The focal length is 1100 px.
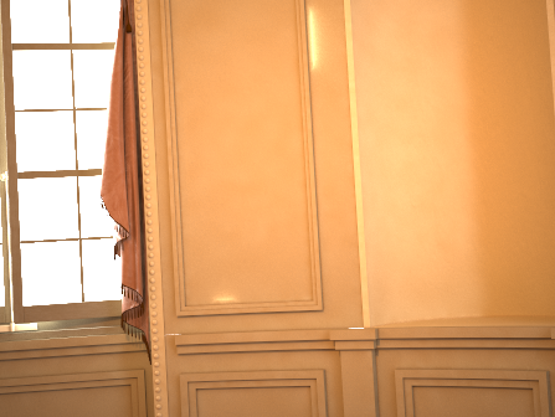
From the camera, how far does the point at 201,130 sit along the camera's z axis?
5131mm

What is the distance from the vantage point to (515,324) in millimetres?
4592

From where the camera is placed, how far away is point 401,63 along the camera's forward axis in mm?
5103

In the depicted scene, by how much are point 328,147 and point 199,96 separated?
0.67m

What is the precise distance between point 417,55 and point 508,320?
1300 millimetres

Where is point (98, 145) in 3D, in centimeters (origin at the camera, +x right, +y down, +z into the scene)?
(-87, -31, 539)

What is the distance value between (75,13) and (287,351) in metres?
1.95

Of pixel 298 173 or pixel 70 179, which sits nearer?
pixel 298 173

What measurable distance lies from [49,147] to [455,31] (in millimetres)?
2018

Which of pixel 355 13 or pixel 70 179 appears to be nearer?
pixel 355 13

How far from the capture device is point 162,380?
16.9 ft

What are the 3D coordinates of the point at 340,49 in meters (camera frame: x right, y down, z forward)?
(0.28, -0.72, 4.93)

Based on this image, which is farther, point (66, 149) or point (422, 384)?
point (66, 149)

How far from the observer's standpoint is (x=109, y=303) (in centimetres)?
535

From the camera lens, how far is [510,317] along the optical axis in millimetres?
4983

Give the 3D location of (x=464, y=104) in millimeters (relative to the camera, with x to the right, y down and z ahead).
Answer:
(875, -484, 5110)

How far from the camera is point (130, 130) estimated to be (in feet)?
16.9

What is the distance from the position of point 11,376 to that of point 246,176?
1.51m

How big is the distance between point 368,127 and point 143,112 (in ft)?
3.49

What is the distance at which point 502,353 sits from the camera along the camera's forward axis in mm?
4567

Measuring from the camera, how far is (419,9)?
202 inches
